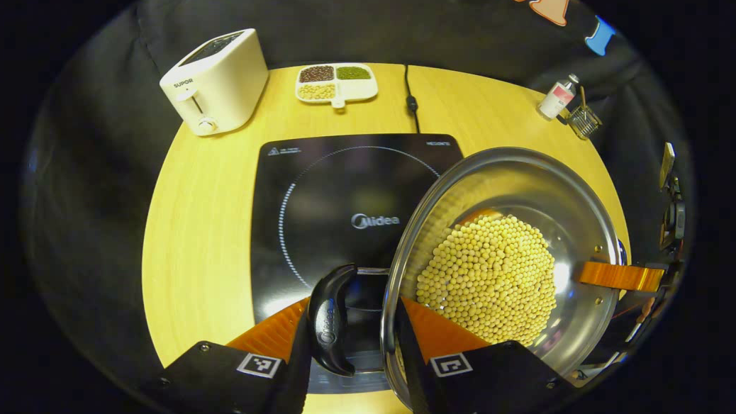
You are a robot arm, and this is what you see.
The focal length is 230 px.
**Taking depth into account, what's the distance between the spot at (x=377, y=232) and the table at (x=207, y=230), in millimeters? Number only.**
224

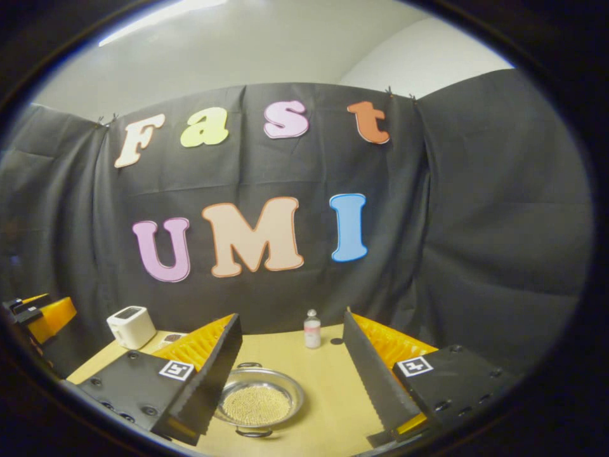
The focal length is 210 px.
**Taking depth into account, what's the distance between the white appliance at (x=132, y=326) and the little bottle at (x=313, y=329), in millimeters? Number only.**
715

